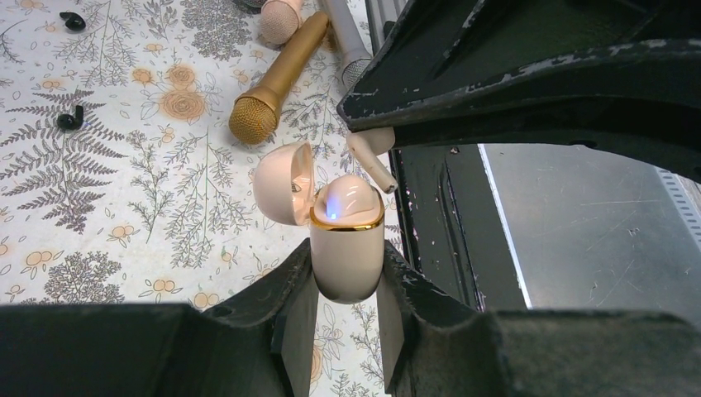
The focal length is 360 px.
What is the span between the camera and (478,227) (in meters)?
0.419

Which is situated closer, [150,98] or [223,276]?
[223,276]

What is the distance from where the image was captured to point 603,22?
0.089m

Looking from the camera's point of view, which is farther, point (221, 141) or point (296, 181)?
point (221, 141)

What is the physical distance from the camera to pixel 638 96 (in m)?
0.084

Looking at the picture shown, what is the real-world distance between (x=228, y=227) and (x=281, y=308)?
0.918 feet

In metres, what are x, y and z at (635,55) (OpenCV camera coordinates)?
(0.060, -0.031, 0.075)

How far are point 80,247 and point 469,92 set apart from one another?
33.2cm

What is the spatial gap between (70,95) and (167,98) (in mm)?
87

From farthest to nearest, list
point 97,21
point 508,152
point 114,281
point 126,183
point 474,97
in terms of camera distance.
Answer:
1. point 508,152
2. point 97,21
3. point 126,183
4. point 114,281
5. point 474,97

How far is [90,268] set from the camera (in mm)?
290

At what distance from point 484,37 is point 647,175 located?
0.637 m

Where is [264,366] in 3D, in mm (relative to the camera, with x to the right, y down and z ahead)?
(-15, 28, 59)

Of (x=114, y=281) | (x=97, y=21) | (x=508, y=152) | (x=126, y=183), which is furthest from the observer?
(x=508, y=152)

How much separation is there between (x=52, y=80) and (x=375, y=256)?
1.377 feet

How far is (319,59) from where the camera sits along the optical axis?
0.473 m

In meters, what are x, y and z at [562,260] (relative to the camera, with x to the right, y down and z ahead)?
(0.259, 0.072, 0.434)

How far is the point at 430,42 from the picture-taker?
0.115 meters

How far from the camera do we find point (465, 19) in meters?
0.104

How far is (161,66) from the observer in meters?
0.397

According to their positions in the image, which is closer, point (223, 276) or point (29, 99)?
point (223, 276)

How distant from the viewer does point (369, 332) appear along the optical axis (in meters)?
0.331

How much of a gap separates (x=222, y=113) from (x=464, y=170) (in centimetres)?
29.7
